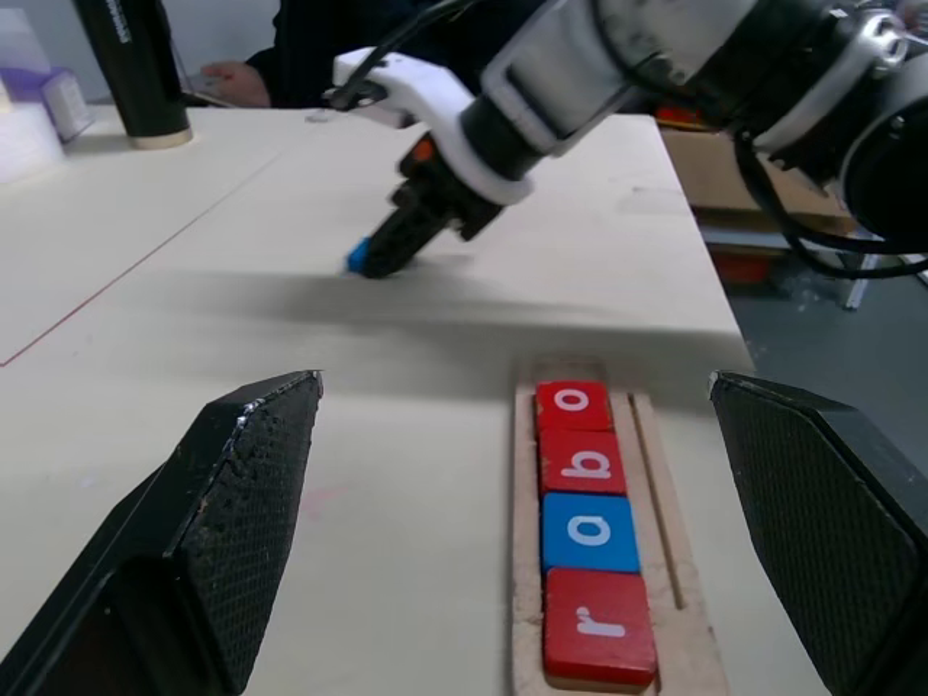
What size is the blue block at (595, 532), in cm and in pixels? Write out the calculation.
True span ~ 3.1 cm
Endpoints: (543, 532), (634, 532)
Apparent span = 634 - 543 = 91 px
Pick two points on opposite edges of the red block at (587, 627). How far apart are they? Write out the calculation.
True span ~ 3.2 cm
Endpoints: (544, 625), (651, 630)
Apparent span = sqrt((651 - 544)**2 + (630 - 625)**2) = 107 px
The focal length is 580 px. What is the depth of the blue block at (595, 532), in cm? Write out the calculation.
Distance from the camera = focal length * true span / apparent span = 580 * 3.1 / 91 = 19.8 cm
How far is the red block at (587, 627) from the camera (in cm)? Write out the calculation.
Distance from the camera = focal length * true span / apparent span = 580 * 3.2 / 107 = 17.3 cm
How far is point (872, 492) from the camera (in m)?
0.064
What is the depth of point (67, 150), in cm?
61.2
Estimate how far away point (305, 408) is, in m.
0.096
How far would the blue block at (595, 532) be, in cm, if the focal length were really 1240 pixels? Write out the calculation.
Distance from the camera = focal length * true span / apparent span = 1240 * 3.1 / 91 = 42.2 cm
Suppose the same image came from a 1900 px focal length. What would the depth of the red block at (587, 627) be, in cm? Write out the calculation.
Distance from the camera = focal length * true span / apparent span = 1900 * 3.2 / 107 = 56.8 cm
